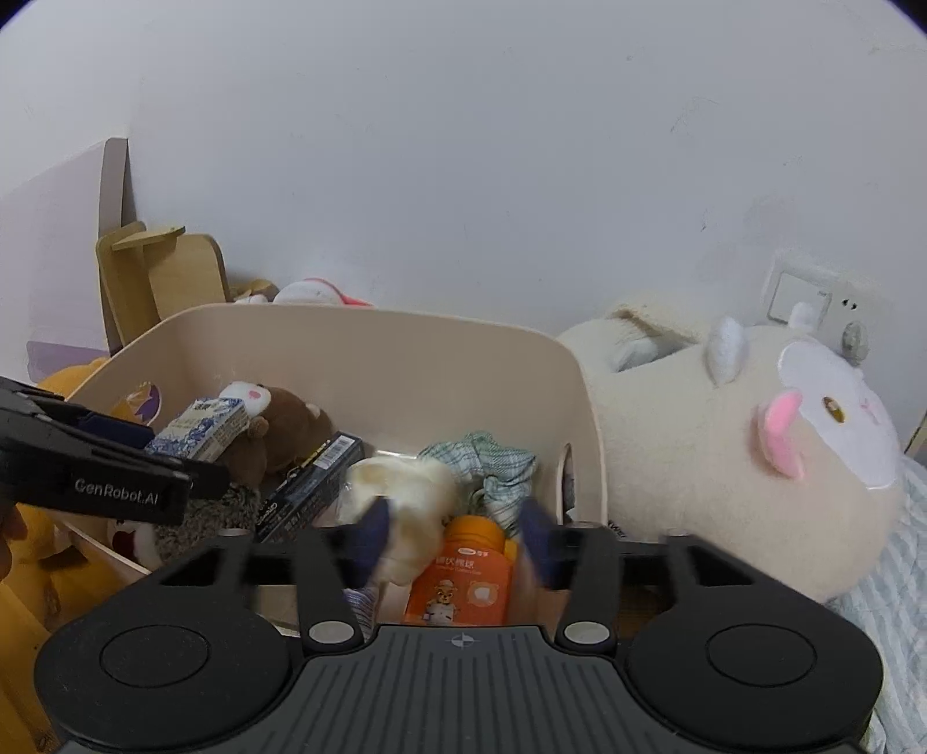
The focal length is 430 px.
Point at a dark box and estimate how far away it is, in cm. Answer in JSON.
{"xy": [307, 485], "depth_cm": 26.8}
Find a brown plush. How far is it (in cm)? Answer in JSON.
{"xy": [287, 424], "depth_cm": 27.5}
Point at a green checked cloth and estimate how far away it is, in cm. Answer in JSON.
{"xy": [490, 464], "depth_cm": 25.2}
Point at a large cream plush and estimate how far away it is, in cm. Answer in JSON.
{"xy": [754, 453], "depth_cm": 16.9}
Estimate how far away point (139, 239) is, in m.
0.376
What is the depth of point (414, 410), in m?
0.299
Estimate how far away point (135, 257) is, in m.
0.418
